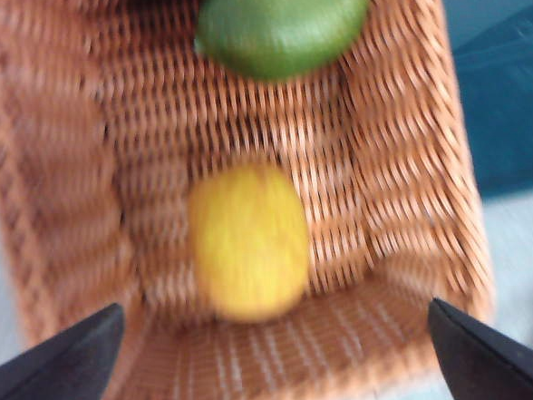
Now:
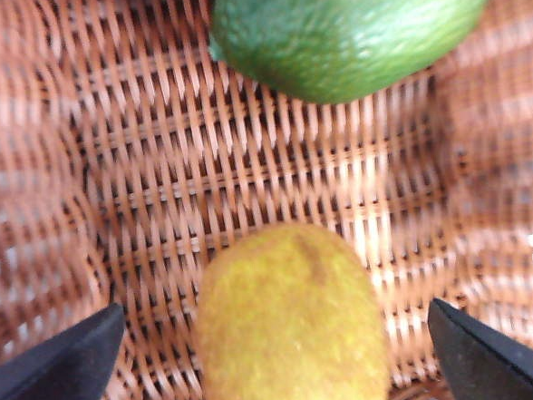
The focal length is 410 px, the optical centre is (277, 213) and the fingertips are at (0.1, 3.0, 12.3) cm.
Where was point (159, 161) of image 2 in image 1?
[157, 127]
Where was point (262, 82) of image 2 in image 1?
[227, 69]
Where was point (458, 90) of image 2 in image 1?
[355, 82]
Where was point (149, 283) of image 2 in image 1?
[148, 215]
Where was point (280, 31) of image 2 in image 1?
[239, 35]
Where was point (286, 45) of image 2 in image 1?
[243, 44]
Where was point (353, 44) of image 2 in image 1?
[282, 44]
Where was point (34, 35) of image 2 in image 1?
[74, 37]
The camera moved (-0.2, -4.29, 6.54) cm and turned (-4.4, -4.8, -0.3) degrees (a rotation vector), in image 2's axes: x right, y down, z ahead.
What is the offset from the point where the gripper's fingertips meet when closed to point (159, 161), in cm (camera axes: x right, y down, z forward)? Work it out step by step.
Match in image 1: (157, 127)
Lens distortion: small
With the camera's turn undone = (157, 127) rotated by (4.4, 4.8, 0.3) degrees = (192, 95)
Parallax in y = 95 - 161 = -66 px
Pixels from centre = 95 - 213 = -118 px
Depth = (focal length × move down - pixels from centre × move ahead) / parallax = (410 × (-4.29) - (-118) × 6.54) / (-66) = (-1758.9 - (-771.72)) / (-66) = -987.18 / (-66) = 15.0 cm
Right of the camera = (x - centre x) × depth / focal length = (159 - 277) × 15.0 / 410 = -4.3 cm
Down from the camera = (y - centre y) × depth / focal length = (161 - 213) × 15.0 / 410 = -1.9 cm
Offset = (right, down, depth) - fingertips = (-4.3, -1.9, 15.0) - (0.1, 3.0, 12.3) = (-4.4, -4.9, 2.7) cm
If I closed now, would that point be between the fingertips? no
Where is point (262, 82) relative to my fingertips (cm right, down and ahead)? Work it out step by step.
Match in image 1: (227, 69)
Lens distortion: small
With the camera's turn undone = (227, 69) rotated by (4.4, 4.8, 0.3) degrees = (261, 33)
Parallax in y = 33 - 82 = -49 px
Pixels from centre = 33 - 213 = -180 px
Depth = (focal length × move down - pixels from centre × move ahead) / parallax = (410 × (-4.29) - (-180) × 6.54) / (-49) = (-1758.9 - (-1177.2)) / (-49) = -581.7 / (-49) = 11.9 cm
Right of the camera = (x - centre x) × depth / focal length = (262 - 277) × 11.9 / 410 = -0.4 cm
Down from the camera = (y - centre y) × depth / focal length = (82 - 213) × 11.9 / 410 = -3.8 cm
Offset = (right, down, depth) - fingertips = (-0.4, -3.8, 11.9) - (0.1, 3.0, 12.3) = (-0.5, -6.8, -0.4) cm
If I closed now, would that point be between the fingertips? no
